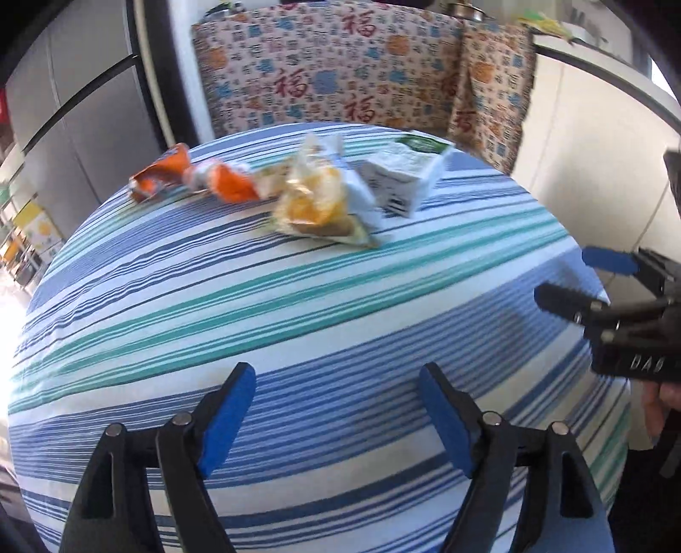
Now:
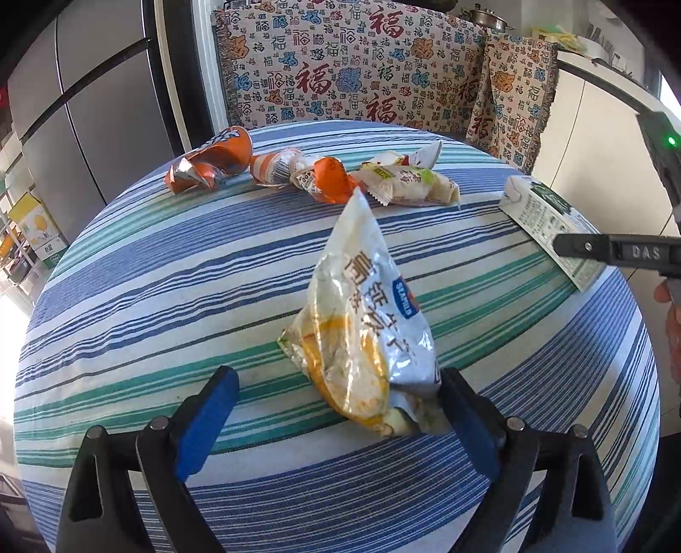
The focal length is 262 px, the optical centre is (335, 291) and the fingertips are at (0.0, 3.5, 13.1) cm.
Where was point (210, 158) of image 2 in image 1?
[151, 175]
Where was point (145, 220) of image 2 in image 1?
[110, 228]
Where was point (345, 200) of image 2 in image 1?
[243, 200]
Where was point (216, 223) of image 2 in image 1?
[154, 227]
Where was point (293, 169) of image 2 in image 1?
[206, 177]
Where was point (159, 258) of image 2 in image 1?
[110, 257]
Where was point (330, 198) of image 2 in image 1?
[228, 200]
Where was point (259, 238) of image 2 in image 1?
[177, 235]
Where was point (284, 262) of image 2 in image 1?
[184, 253]
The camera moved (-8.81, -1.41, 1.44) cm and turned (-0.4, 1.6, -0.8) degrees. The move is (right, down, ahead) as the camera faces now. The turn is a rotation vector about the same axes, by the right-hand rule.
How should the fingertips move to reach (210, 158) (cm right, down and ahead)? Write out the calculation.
In image 1: (151, 175)
Lens distortion: too large to triangulate
Depth by eye ≈ 18.2 cm
Right of the camera ≈ -10.6 cm
Down from the camera ≈ -11.3 cm
Offset = (right, down, depth) - fingertips = (-10.6, -11.3, 18.2) - (0.0, 3.5, 13.1) = (-10.6, -14.8, 5.1) cm
Would closing now pinch that exact spot? no
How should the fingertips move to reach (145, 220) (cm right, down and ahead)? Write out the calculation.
In image 1: (110, 228)
Lens distortion: too large to triangulate
Depth by eye ≈ 20.1 cm
Right of the camera ≈ -18.7 cm
Down from the camera ≈ -6.9 cm
Offset = (right, down, depth) - fingertips = (-18.7, -6.9, 20.1) - (0.0, 3.5, 13.1) = (-18.7, -10.4, 7.0) cm
Would closing now pinch that exact spot? no
